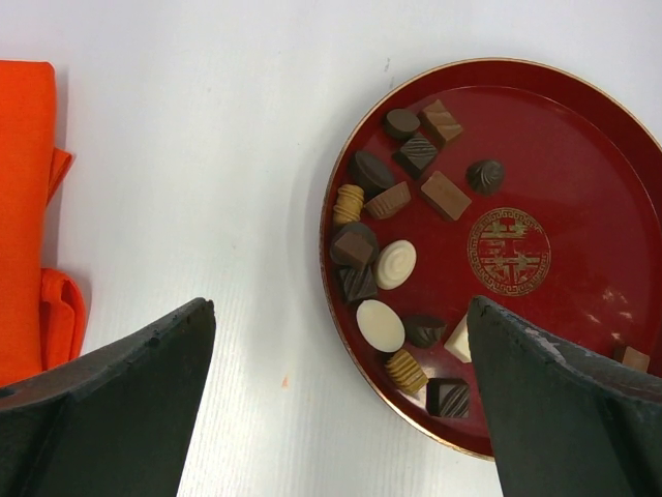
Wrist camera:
What's the distance between point (611,61) and point (562,211)?
(A) 11 inches
(B) 37 inches
(C) 20 inches
(D) 6 inches

(D)

Range to the chocolate at pixel (395,263)?
(A) 26 inches
(B) 53 inches
(C) 6 inches
(D) 13 inches

(D)

What's the camera's distance to point (429,214)?
(A) 13 inches
(B) 26 inches
(C) 51 inches
(D) 98 inches

(A)

Say the depth of point (562,211).
(A) 8 inches
(B) 25 inches
(C) 44 inches
(D) 14 inches

(D)

Can you tell how far point (342,201) is from the camera?
(A) 52 inches
(B) 26 inches
(C) 6 inches
(D) 13 inches

(D)

